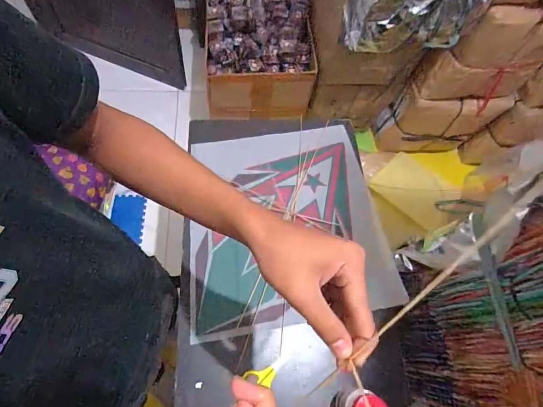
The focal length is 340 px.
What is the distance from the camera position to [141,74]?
5.577 feet

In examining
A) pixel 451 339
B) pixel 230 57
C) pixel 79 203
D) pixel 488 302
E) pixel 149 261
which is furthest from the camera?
pixel 230 57

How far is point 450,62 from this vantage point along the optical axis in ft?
4.05

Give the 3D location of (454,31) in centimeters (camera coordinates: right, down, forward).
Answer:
(53.9, -51.4, 101.7)

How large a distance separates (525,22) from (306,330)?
1152 millimetres

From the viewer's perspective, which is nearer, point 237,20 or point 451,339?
point 451,339

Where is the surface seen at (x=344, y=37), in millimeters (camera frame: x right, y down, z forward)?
(230, -533, 1062)

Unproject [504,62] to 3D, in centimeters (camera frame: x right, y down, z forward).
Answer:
(80.1, -49.2, 120.6)

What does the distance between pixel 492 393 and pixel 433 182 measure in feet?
3.39

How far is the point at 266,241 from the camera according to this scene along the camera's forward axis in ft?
0.96

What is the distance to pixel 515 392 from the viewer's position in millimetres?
546

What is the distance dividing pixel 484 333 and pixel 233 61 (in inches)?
46.83

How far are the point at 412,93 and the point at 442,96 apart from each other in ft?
0.37

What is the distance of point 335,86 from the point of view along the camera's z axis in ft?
4.83

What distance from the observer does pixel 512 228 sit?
0.53 meters

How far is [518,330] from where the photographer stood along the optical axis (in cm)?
53.5

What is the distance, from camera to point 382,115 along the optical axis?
1569mm

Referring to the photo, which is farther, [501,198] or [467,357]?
[467,357]

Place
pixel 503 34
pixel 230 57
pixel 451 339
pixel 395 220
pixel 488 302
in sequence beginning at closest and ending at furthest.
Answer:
pixel 488 302 < pixel 451 339 < pixel 503 34 < pixel 230 57 < pixel 395 220

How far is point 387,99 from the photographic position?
1479 mm

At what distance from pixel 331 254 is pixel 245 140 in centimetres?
55.7

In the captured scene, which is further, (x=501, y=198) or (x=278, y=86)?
(x=278, y=86)

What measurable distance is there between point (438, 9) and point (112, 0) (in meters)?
1.37
